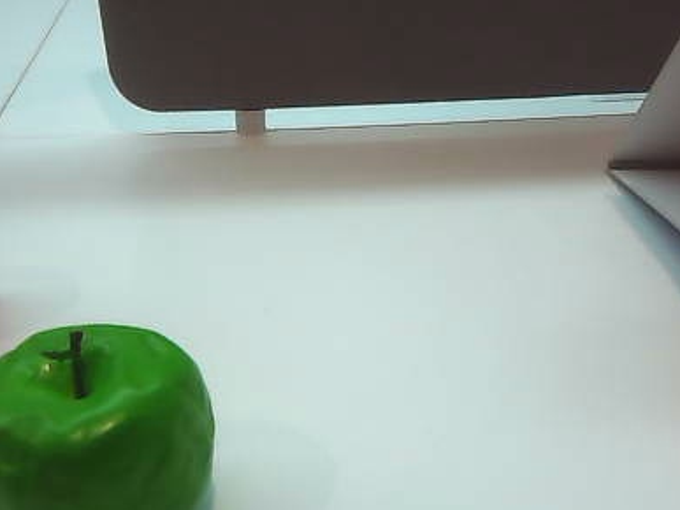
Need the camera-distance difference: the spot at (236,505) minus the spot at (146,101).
Just about -12.8 inches.
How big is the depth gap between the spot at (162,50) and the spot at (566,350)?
Approximately 8.5 inches.
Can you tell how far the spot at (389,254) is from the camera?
The depth is 18.5 inches.
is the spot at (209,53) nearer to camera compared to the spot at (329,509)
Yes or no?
No.
